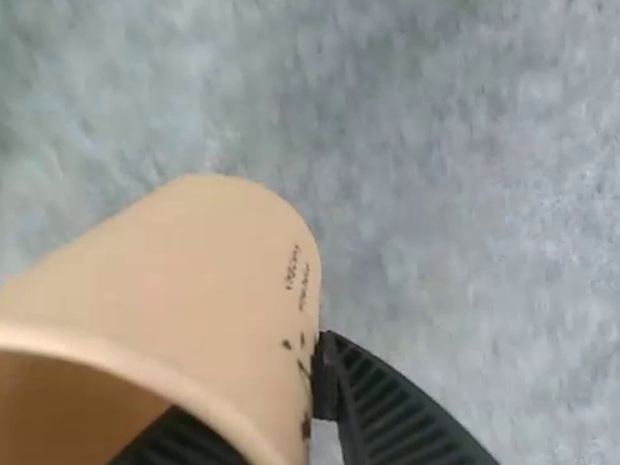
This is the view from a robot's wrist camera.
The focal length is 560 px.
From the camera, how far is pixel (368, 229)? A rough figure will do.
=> 27 centimetres
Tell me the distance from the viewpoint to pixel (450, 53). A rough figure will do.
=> 27 centimetres
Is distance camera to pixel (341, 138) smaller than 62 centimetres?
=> yes
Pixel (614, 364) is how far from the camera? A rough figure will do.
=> 28 centimetres
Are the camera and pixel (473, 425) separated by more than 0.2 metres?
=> yes
